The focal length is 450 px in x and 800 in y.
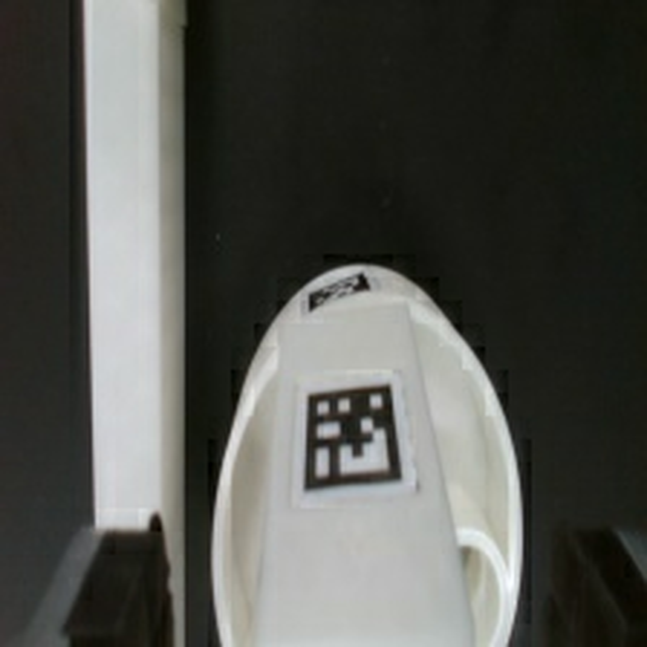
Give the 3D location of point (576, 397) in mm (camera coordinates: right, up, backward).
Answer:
(96, -17, -178)

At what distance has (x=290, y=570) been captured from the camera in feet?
0.26

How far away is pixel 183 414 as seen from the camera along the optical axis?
16.8cm

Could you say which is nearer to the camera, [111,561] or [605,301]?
[111,561]

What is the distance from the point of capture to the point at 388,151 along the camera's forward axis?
0.16m

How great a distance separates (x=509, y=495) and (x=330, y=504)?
8.7 centimetres

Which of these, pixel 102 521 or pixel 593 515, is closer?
pixel 102 521

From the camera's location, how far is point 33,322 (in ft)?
0.53

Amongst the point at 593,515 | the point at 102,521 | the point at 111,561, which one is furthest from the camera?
the point at 593,515

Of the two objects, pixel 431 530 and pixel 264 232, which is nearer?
pixel 431 530

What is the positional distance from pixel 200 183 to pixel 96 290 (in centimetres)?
4.2

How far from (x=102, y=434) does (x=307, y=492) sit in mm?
79

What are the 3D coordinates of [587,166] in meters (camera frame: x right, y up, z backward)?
(0.095, 0.031, -0.168)

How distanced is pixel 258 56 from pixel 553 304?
0.12 metres

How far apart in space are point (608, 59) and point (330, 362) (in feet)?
0.41

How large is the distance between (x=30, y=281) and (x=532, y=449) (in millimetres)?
189

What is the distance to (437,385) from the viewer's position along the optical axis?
16.1cm

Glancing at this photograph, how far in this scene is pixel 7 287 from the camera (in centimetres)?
16.0

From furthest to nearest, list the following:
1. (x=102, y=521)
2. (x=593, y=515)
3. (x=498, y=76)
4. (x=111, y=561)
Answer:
(x=593, y=515) → (x=498, y=76) → (x=102, y=521) → (x=111, y=561)

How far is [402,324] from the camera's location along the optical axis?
0.397 ft

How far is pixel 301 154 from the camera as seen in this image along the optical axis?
0.16 meters

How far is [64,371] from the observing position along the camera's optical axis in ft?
0.54

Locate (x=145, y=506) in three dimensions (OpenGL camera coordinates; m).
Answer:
(-0.056, -0.033, -0.141)
